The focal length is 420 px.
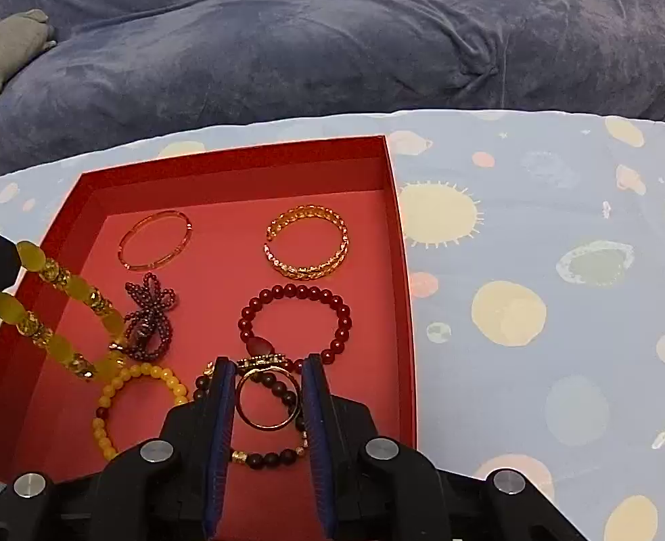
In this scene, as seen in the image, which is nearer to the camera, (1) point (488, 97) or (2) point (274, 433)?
(2) point (274, 433)

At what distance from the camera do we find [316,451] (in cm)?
8.8

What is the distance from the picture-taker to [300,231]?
290mm

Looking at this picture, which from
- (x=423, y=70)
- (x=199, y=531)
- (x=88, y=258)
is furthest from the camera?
(x=423, y=70)

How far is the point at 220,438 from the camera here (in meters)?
0.09

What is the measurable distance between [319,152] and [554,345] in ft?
0.65

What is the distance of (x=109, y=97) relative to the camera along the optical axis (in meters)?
0.73

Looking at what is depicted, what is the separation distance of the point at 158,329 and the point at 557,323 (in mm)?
245

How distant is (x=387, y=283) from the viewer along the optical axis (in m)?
0.26

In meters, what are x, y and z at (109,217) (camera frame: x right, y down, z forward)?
(-0.192, -0.046, 0.325)

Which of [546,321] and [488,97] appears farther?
[488,97]

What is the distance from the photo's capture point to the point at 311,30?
27.46 inches

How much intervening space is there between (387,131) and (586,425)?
11.01 inches

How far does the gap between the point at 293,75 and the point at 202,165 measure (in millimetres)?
523

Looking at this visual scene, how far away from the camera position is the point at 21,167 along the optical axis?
2.615 ft

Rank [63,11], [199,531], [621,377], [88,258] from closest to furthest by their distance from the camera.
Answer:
[199,531], [621,377], [88,258], [63,11]

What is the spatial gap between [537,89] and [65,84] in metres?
1.01

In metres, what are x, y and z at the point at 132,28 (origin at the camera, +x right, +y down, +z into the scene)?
(-0.504, -0.645, 0.880)

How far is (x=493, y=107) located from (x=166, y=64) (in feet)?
2.17

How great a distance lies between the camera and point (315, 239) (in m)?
0.28

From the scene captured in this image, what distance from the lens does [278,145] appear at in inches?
10.97

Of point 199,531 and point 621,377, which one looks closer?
point 199,531

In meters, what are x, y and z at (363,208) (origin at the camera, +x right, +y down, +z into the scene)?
(0.023, -0.044, 0.297)
